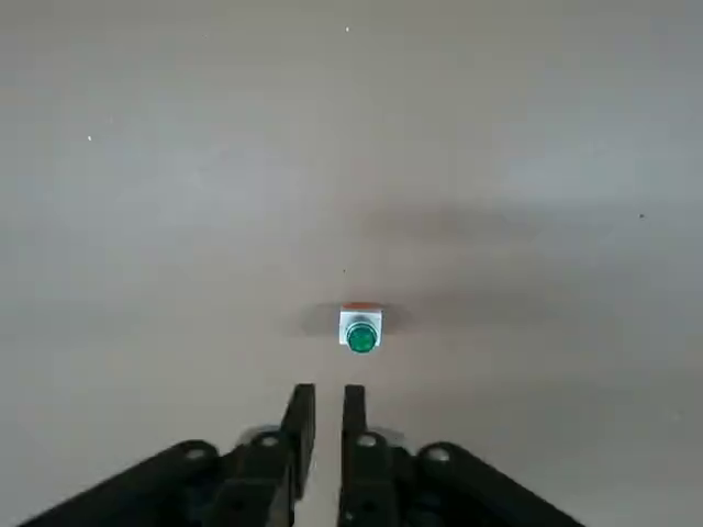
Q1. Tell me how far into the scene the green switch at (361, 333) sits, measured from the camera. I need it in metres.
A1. 0.350 m

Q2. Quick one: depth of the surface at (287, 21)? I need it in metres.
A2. 0.378 m

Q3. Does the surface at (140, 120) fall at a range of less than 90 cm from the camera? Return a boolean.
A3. true

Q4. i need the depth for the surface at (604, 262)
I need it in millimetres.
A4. 419 mm

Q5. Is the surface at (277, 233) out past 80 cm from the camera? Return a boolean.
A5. false

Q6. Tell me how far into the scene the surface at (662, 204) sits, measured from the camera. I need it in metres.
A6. 0.412 m

